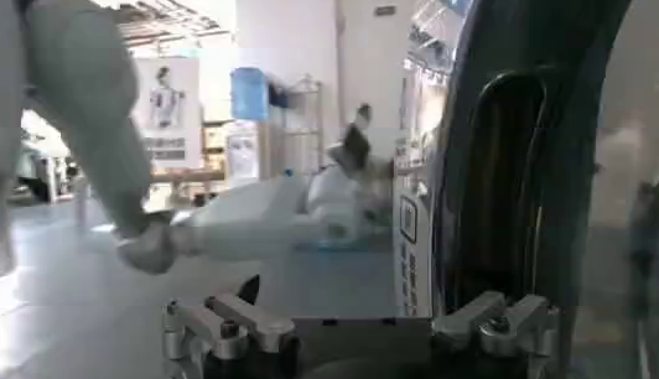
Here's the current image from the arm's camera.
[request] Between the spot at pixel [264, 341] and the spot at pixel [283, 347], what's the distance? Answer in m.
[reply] 0.007 m
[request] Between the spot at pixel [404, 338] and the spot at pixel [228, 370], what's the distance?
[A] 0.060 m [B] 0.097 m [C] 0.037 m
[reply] A
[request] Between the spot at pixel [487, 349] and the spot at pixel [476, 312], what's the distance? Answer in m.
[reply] 0.013 m
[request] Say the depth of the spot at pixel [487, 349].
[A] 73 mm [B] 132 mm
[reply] B
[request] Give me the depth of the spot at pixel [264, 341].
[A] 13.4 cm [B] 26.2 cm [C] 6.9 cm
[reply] A
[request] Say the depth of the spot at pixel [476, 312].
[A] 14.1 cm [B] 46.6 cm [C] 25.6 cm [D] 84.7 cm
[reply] A
